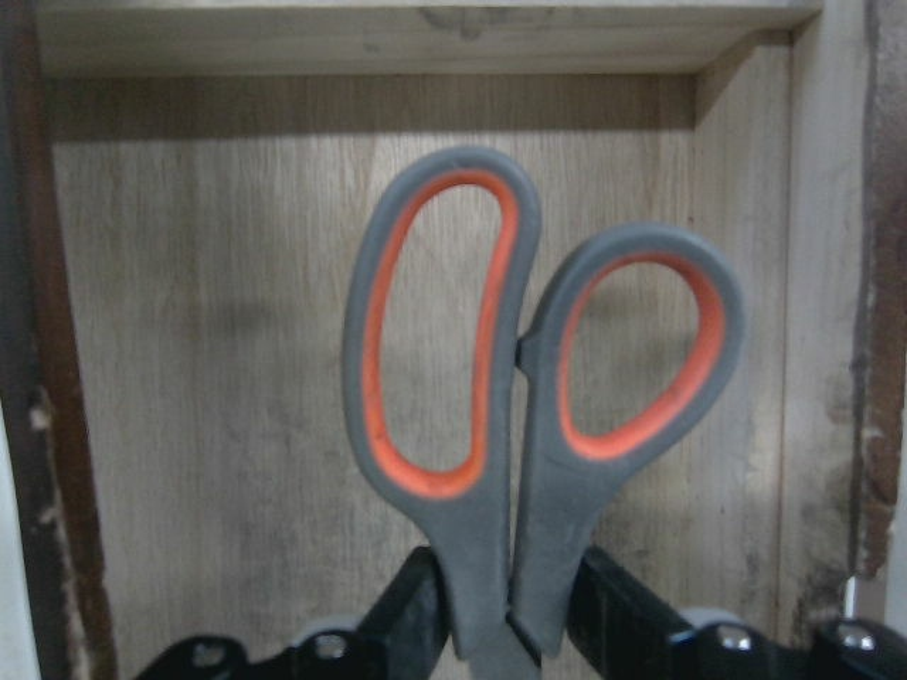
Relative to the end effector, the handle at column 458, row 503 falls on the left.
